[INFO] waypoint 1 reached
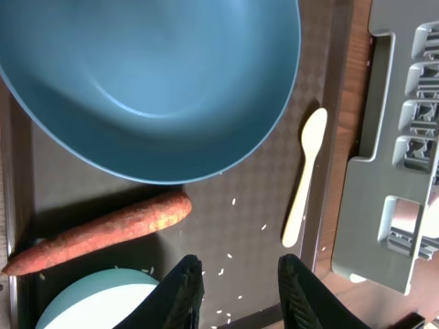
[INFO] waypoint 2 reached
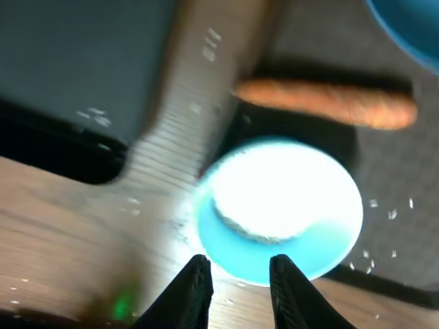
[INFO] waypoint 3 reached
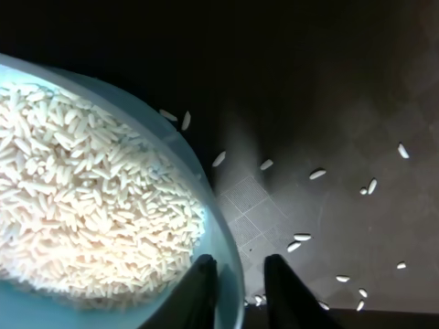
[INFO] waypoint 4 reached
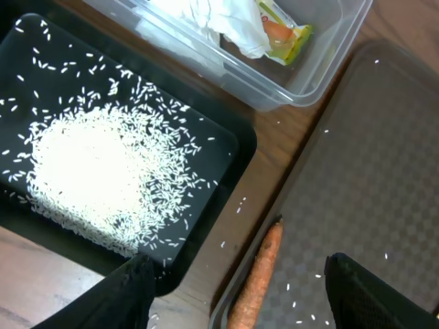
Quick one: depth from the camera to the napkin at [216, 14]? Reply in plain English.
It's about 29.3 centimeters away.
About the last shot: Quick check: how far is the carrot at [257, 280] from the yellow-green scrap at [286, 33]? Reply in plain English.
26.5 centimeters
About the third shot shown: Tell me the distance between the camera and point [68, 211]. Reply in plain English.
Its depth is about 10.5 centimeters.
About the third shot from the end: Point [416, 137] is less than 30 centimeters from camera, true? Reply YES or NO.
YES
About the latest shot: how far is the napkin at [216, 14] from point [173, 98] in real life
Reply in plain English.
Roughly 9.3 centimeters in a straight line.
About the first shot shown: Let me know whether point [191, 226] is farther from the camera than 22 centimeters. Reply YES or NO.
YES
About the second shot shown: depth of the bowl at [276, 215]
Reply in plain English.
Roughly 25.6 centimeters from the viewpoint.
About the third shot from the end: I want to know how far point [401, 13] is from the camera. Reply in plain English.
Close to 18.4 centimeters.
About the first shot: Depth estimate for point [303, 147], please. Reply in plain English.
Roughly 31.6 centimeters from the viewpoint.
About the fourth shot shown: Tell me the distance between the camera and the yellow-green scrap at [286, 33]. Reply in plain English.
That's 32.2 centimeters.
